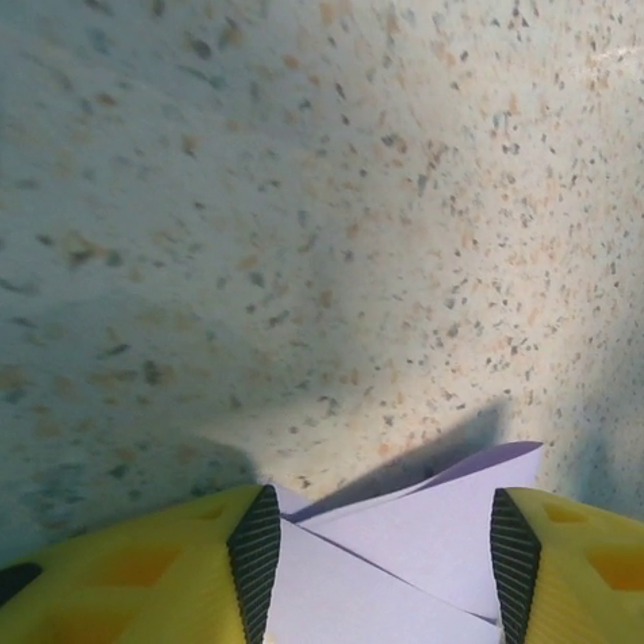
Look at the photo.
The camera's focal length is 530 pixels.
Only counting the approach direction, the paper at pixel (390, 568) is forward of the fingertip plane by 1.7 centimeters.
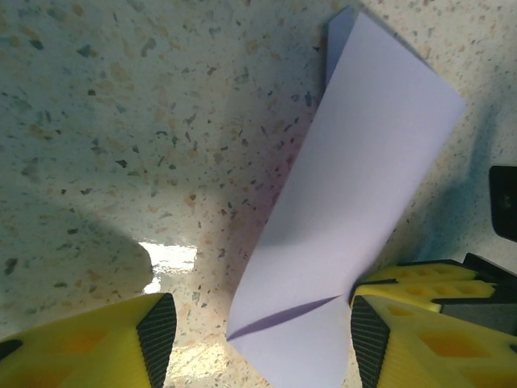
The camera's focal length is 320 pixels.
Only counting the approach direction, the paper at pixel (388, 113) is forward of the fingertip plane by 6.9 centimeters.
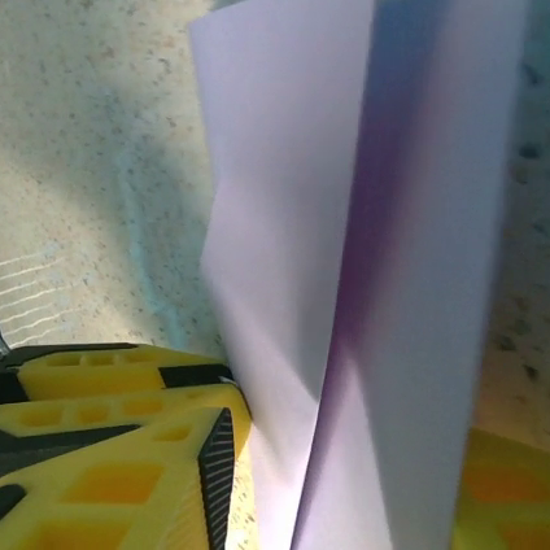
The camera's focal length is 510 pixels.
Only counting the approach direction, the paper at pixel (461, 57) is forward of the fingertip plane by 1.0 centimeters.
